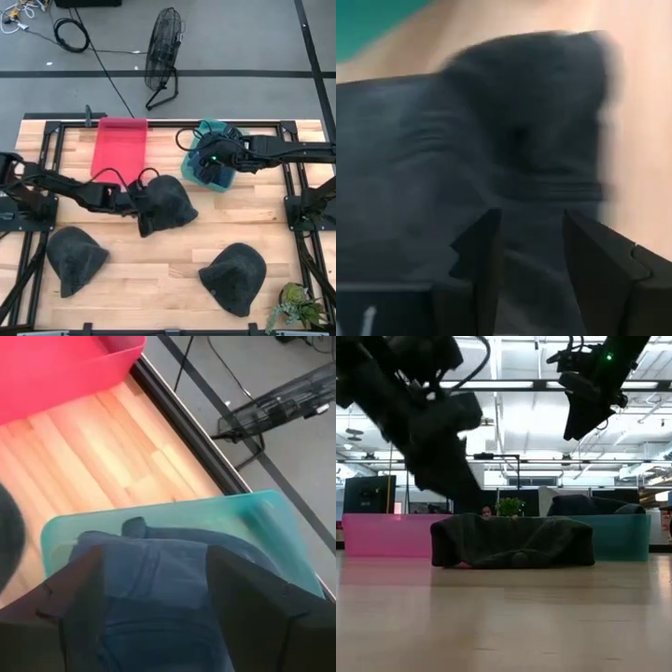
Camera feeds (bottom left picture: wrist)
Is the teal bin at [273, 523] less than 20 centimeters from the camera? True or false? False.
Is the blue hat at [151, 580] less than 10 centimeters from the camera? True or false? False.
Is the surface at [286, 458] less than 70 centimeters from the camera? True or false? False.
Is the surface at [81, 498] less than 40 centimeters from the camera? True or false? True.
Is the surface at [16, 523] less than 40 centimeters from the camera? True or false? True.
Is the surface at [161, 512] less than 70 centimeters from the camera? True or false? True.
